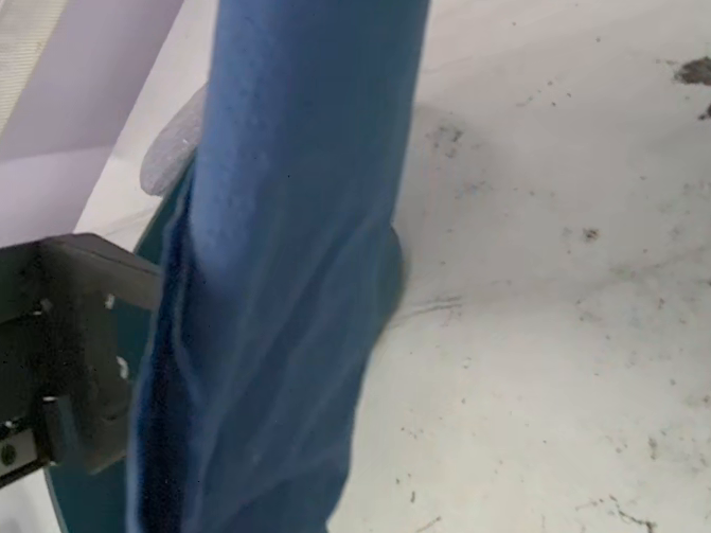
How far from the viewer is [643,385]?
1.012 feet

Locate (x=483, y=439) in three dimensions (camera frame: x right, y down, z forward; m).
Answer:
(0.047, 0.066, 0.337)

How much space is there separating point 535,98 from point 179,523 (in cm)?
34.0

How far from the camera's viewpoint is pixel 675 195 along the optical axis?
328 mm

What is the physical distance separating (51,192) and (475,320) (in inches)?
20.20

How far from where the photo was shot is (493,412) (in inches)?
13.36

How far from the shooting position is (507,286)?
35.6 cm

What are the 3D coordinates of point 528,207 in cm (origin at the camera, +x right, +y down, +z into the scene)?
(7.3, -2.8, 36.5)

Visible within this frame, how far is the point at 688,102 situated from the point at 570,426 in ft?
0.435

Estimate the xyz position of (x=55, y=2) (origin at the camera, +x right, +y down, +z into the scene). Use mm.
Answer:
(-253, -212, 552)

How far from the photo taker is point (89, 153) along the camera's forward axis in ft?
2.372

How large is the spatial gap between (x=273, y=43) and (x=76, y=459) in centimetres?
17.2

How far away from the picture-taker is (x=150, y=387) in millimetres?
79

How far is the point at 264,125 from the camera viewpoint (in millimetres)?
76

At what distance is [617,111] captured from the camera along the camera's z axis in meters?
0.356

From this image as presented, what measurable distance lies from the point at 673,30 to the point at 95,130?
1.808 feet

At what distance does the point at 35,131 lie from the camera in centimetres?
68.0

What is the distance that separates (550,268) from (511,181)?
0.160 ft
